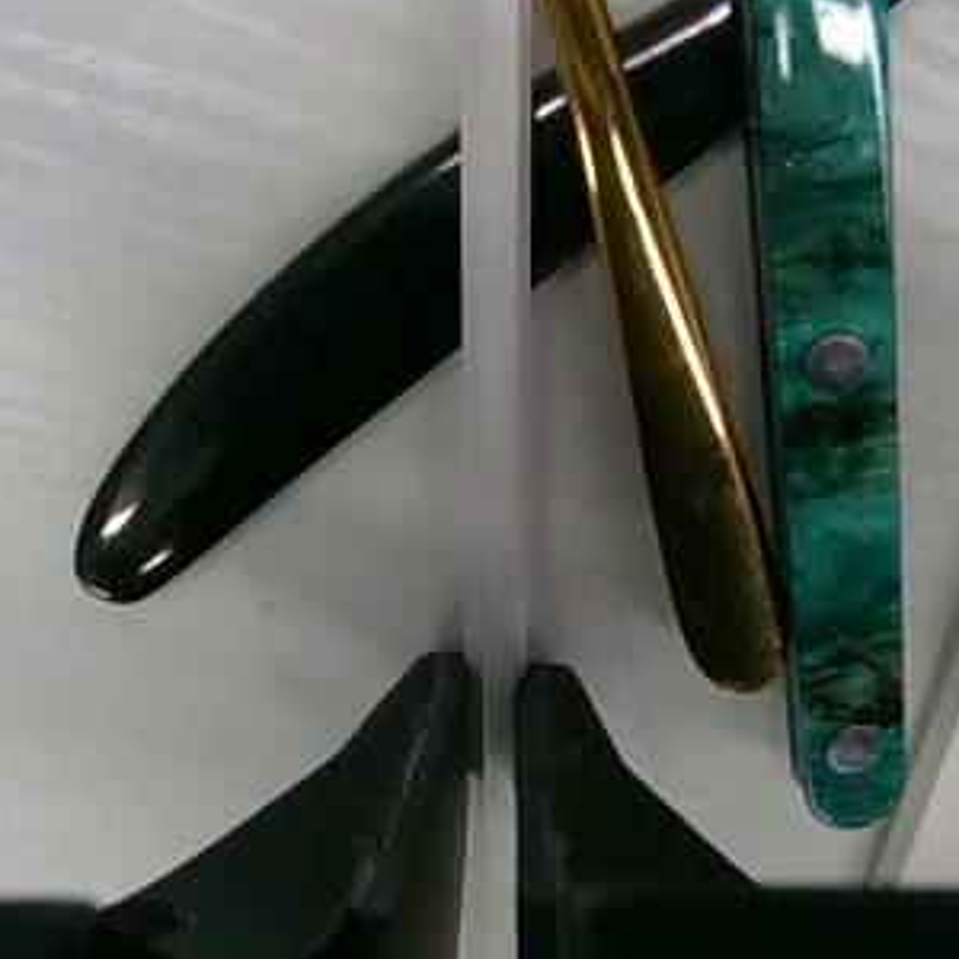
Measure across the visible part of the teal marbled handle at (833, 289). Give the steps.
Physical span ≈ 1.2 cm
Edge pixels: (763, 294), (894, 286)
Span in the image = √((894 - 763)² + (294 - 286)²) = 131 px
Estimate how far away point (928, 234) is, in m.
0.129
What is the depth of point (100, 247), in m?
0.121
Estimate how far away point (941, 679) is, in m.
0.153
